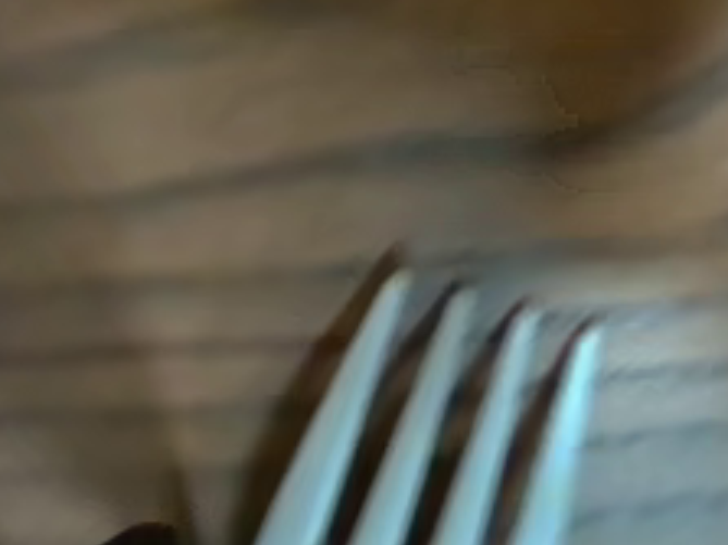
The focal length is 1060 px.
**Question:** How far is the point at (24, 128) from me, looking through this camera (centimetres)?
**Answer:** about 8.5 centimeters

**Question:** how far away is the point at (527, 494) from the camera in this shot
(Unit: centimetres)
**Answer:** about 9.2 centimeters

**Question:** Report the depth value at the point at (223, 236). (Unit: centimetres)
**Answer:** about 8.6 centimeters

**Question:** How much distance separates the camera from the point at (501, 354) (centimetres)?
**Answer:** about 8.6 centimeters

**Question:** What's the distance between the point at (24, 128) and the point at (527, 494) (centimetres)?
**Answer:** about 4.9 centimeters

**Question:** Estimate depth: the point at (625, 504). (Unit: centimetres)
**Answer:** about 9.2 centimeters

